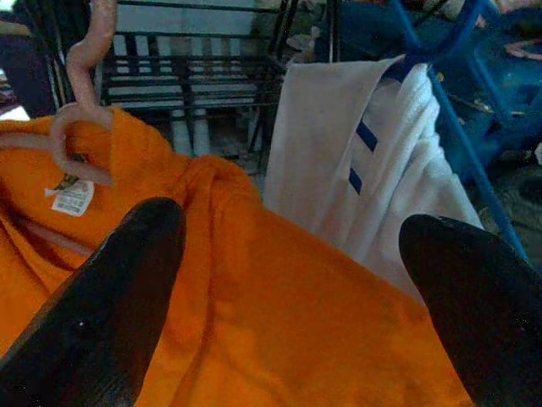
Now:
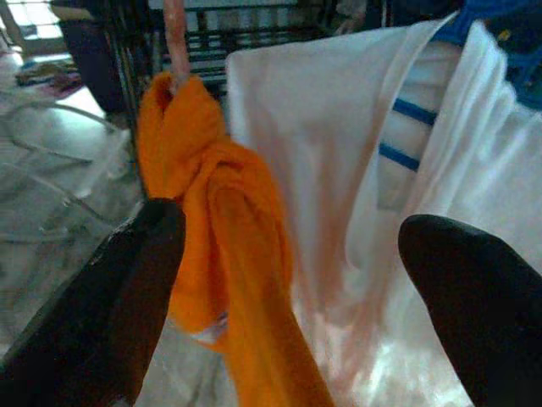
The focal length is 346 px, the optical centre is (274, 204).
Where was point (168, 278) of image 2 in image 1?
on the gripper
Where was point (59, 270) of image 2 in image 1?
out of view
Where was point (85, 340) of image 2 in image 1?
on the gripper
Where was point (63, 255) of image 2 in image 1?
out of view
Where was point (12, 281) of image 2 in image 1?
out of view
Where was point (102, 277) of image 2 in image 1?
on the gripper
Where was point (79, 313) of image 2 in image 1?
on the gripper
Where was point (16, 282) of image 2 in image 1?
out of view
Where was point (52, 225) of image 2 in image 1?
out of view
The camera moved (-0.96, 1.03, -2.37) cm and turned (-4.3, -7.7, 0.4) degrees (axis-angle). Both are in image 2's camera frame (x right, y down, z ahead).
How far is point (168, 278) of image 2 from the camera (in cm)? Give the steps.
In image 1: it moves with the camera, so can't triangulate
Depth ≈ 8.4 cm
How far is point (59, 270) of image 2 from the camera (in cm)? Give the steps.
In image 1: out of view, so can't triangulate
Depth ≈ 97.7 cm
